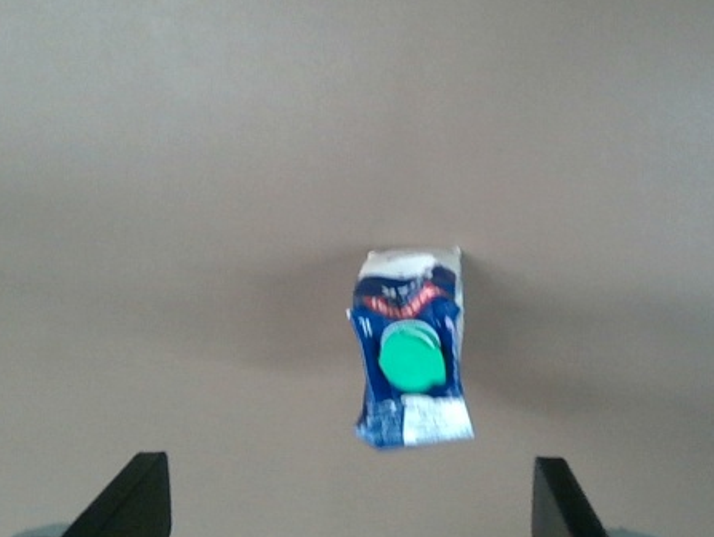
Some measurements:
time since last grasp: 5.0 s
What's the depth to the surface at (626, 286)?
48.1 cm.

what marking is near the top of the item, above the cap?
a curved red band

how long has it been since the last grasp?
5.0 s

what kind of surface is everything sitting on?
a plain greyish-beige surface

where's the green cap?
the green cap is on the front of the blue and white carton.

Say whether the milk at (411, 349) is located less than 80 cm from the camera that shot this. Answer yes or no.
Yes.

